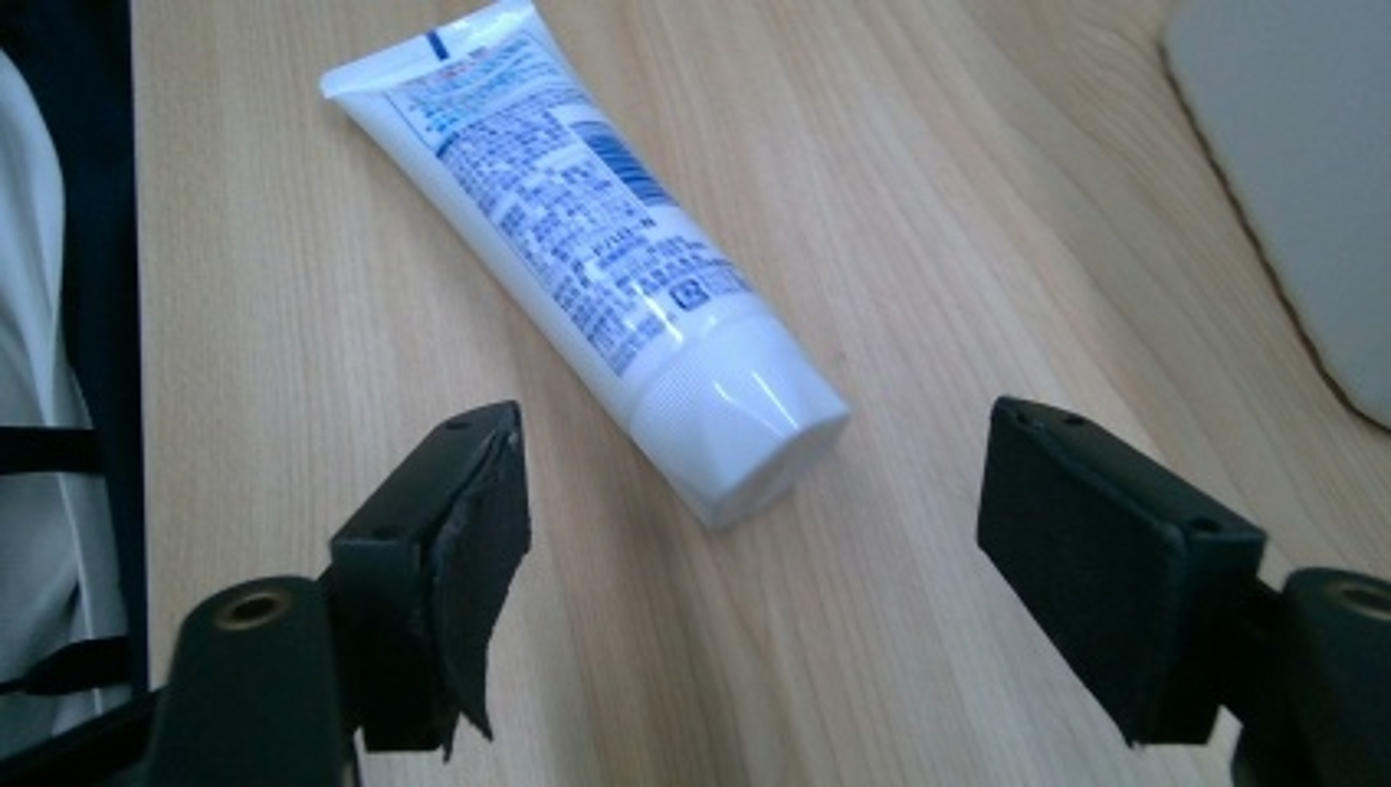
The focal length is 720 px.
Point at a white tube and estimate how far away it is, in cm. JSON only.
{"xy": [467, 100], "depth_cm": 16.6}
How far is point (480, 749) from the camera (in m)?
0.141
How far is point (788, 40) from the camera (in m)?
0.212
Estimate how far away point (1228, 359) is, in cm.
18.2
